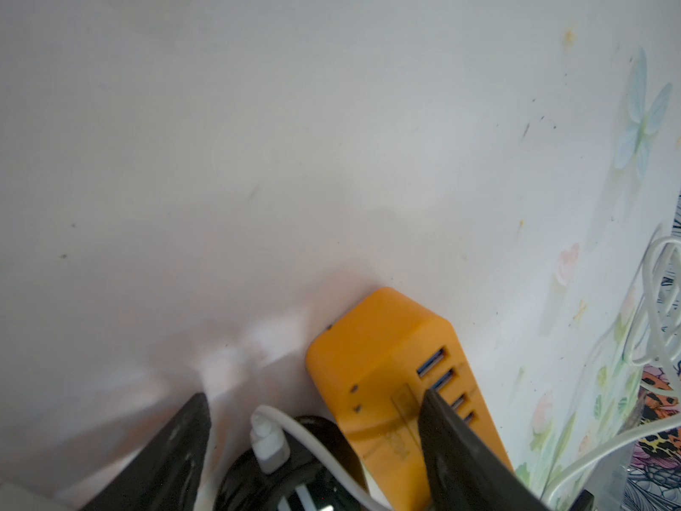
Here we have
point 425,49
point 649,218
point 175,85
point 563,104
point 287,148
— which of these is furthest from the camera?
point 649,218

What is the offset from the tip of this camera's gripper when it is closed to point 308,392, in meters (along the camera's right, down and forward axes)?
(-0.006, 0.006, 0.025)

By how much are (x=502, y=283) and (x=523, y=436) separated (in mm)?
157

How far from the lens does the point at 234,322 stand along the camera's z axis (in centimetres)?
9.7

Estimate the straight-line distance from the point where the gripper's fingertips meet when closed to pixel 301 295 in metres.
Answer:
0.037

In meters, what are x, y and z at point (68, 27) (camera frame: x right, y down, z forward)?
(-0.062, -0.049, 0.059)

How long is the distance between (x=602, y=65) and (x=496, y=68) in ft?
0.410

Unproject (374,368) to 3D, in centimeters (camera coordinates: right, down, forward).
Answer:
(1.1, 3.5, 9.6)

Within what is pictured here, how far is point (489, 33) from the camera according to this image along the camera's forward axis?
0.450 ft

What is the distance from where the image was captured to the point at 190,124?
0.076 meters

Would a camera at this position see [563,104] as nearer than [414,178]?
No

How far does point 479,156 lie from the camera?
15.0 centimetres

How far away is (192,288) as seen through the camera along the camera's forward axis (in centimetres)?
8.6

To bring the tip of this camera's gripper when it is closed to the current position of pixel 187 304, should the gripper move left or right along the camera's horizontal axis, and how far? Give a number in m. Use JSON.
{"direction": "left", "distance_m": 0.040}

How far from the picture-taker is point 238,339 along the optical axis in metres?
0.099

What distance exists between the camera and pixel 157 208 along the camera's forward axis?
7.6cm

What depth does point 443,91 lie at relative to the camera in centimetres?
12.7

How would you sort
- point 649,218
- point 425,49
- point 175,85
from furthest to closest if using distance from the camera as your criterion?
point 649,218 → point 425,49 → point 175,85

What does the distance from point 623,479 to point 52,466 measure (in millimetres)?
824

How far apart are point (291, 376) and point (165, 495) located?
0.053 m

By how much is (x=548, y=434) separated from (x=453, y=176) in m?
0.289

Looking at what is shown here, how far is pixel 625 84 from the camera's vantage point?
9.22 inches

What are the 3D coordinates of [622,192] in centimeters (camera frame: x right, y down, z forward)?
(25.2, -5.3, 27.8)

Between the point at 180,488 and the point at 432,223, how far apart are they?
0.431 feet

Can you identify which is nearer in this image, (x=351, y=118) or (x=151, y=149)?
(x=151, y=149)

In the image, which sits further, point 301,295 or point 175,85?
point 301,295

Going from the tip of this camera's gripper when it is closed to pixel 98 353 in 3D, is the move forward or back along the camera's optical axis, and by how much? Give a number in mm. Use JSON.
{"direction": "back", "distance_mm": 20}
